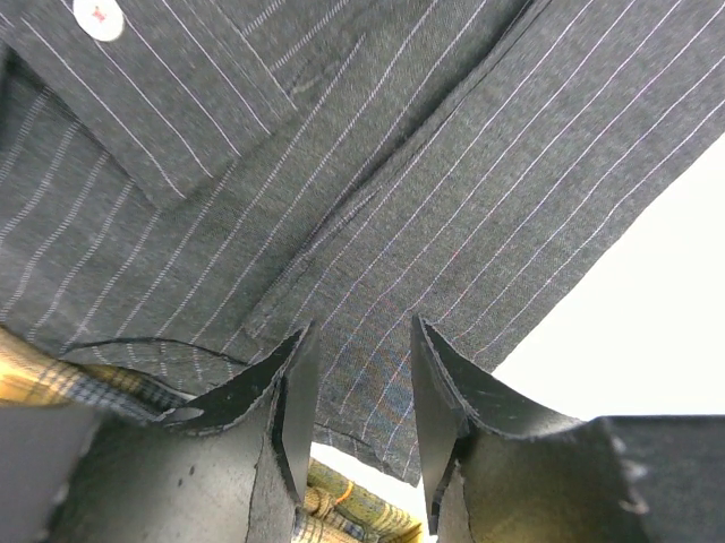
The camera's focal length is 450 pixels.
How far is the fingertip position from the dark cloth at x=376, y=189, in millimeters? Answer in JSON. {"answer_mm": 47}
